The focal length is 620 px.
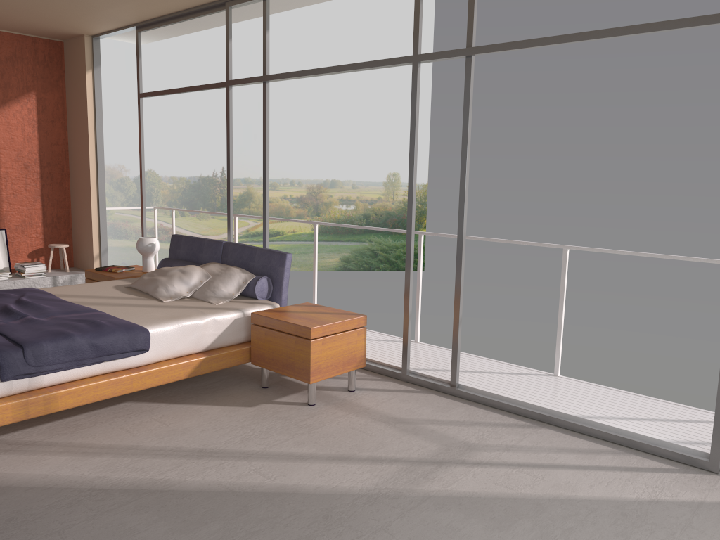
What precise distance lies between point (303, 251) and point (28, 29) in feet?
59.6

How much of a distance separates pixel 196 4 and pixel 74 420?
13.4 ft

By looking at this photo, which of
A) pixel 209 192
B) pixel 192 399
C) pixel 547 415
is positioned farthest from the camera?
pixel 209 192

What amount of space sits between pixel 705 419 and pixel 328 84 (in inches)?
879

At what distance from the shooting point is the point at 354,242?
25552mm

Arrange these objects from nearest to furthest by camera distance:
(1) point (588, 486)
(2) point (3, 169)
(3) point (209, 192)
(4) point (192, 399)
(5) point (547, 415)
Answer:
(1) point (588, 486)
(5) point (547, 415)
(4) point (192, 399)
(2) point (3, 169)
(3) point (209, 192)

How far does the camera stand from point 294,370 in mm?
4247

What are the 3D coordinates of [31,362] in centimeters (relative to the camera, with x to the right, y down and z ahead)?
(-182, 51, 347)

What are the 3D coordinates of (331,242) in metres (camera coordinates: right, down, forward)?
(-1.16, -1.10, 25.40)

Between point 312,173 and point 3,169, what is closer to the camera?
point 3,169

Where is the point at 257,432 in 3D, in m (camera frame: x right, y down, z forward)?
(-0.62, 0.99, 3.81)

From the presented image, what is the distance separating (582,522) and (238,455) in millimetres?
1816

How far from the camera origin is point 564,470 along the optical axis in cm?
340

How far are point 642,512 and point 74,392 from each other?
3.12 m

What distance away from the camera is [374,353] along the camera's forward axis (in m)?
5.29

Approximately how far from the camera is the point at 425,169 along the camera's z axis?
1005 inches

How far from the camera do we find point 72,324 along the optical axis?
387 centimetres

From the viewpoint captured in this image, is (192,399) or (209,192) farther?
(209,192)

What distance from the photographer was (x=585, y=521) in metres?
2.89

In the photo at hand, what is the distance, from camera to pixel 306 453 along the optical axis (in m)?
3.53

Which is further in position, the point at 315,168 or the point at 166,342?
the point at 315,168

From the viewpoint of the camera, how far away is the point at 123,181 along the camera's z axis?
78.2 feet

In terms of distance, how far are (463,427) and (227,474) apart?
4.99 feet
